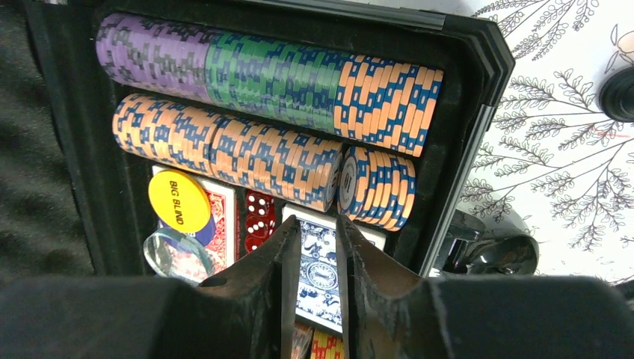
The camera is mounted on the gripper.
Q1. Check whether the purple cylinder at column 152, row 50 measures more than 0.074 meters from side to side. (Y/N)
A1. N

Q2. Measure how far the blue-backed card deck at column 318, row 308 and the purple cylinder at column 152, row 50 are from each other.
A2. 0.189 meters

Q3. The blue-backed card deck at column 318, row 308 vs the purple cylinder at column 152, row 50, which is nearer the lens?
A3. the purple cylinder

